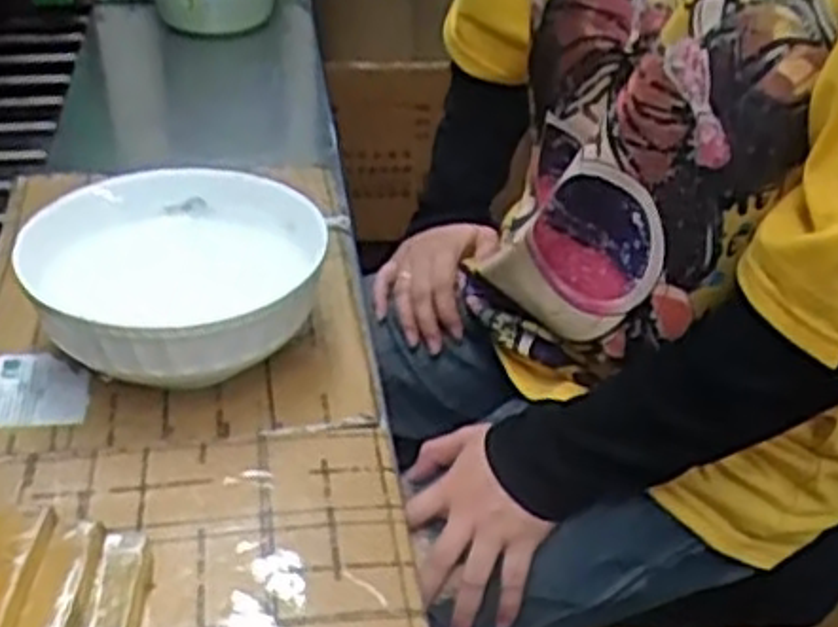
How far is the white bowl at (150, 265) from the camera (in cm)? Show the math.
Opposite edges: (10, 256), (326, 254)
Real size ≈ 19.4 cm
Size in the image = √((326 − 10)² + (256 − 254)²) = 316 px
Focal length ≈ 1110 px
Distance from the camera = focal length × real size / size in the image = 1110 × 19.4 / 316 = 68.1 cm
